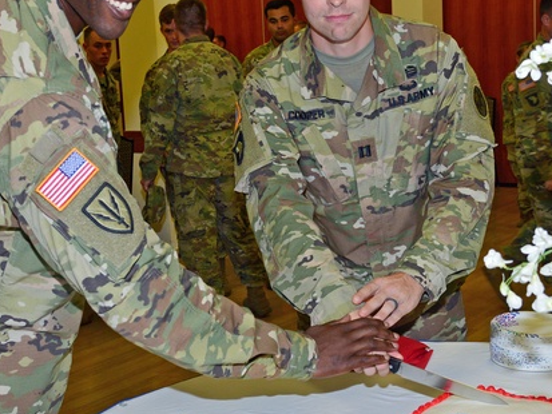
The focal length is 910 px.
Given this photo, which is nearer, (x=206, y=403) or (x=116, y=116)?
(x=206, y=403)

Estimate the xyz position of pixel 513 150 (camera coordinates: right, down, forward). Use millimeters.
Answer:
(1351, -322, 5116)

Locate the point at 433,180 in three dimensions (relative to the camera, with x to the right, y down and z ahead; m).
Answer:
(0.36, -0.06, 2.05)

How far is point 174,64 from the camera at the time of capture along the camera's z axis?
5.06 m

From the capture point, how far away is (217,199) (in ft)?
17.3

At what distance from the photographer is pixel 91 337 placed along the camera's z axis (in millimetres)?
4868

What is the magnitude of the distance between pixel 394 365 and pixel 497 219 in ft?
20.5

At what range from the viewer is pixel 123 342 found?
4.70 m

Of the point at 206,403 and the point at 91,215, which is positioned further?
the point at 206,403

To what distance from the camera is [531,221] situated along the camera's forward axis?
16.9ft

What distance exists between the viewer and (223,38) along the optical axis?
10.1 m

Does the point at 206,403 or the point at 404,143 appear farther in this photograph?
the point at 404,143

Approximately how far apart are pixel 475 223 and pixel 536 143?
3324mm

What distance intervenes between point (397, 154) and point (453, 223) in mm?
264

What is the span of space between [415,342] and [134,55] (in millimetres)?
5131

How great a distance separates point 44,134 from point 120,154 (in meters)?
4.05

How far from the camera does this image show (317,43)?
2.02 meters

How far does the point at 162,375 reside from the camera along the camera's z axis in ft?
13.5

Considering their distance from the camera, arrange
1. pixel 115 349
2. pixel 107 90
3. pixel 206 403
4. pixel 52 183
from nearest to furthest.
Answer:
1. pixel 52 183
2. pixel 206 403
3. pixel 115 349
4. pixel 107 90

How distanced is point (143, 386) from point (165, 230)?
7.74ft

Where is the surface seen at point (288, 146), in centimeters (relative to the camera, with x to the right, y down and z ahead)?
(3, -14, 204)

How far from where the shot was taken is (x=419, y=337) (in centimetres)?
213

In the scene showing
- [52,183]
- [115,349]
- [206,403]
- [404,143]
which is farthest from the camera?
[115,349]
